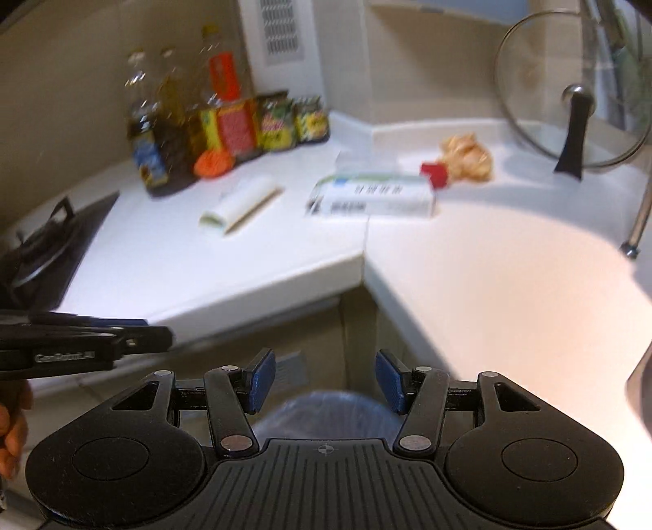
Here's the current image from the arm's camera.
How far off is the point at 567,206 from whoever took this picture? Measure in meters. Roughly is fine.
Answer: 0.32 m
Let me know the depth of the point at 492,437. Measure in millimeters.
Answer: 54 mm
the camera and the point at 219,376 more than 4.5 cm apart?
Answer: Yes
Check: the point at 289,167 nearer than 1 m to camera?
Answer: Yes
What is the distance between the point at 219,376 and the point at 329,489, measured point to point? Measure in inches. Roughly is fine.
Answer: 2 in
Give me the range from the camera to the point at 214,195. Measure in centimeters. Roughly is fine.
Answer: 45 cm
